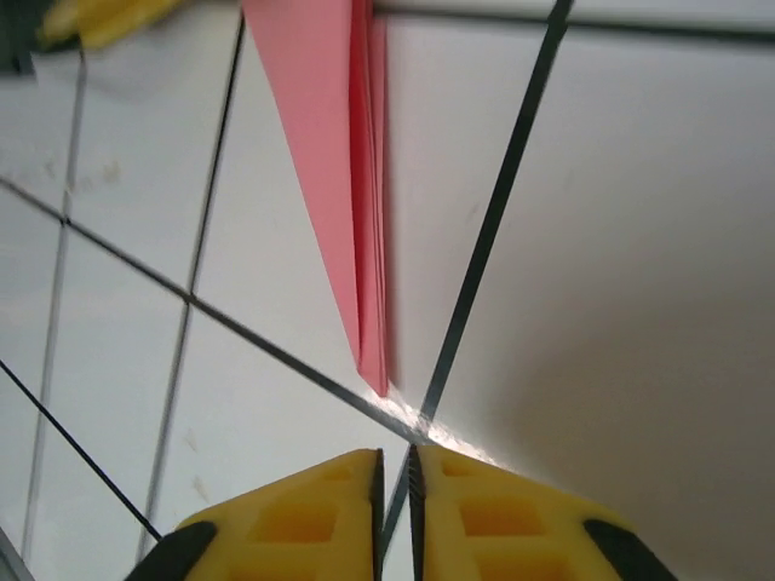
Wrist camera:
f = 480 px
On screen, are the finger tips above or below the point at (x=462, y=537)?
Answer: above
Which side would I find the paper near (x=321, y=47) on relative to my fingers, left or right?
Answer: left
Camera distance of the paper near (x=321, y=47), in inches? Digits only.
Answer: 4.3
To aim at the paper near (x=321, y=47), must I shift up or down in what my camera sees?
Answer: up
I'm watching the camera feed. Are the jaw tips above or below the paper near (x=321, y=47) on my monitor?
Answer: below
